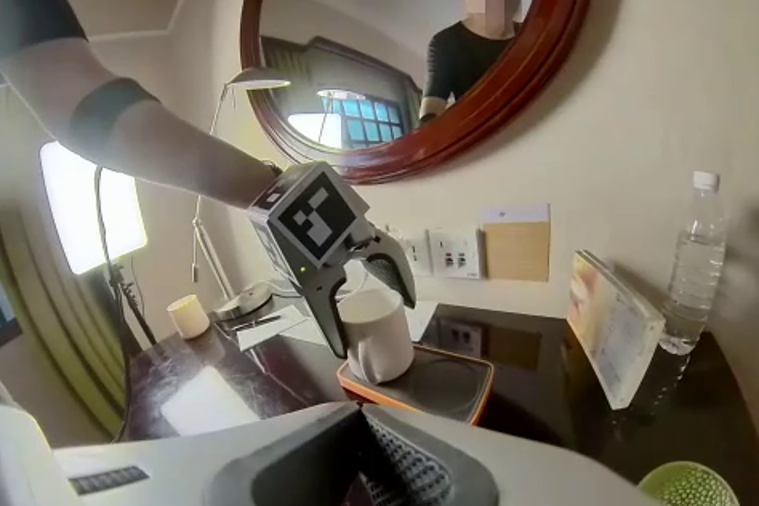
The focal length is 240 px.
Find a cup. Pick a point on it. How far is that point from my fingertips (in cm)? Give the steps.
Where the fingertips would meet: pixel (347, 390), depth: about 10.7 cm
Cup: pixel (377, 332), depth: about 24.9 cm
Ahead = object depth - fingertip depth = 24.9 - 10.7 = 14.2 cm
Right of the fingertips: about 2.2 cm
Down from the fingertips: about 0.4 cm
Straight-line distance = sqrt(ahead^2 + right^2 + down^2) = sqrt(14.2^2 + 2.2^2 + 0.4^2) = 14.4 cm
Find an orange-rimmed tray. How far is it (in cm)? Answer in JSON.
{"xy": [441, 383], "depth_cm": 25.5}
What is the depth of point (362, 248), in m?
0.242
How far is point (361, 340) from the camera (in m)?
0.253
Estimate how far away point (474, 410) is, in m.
0.210
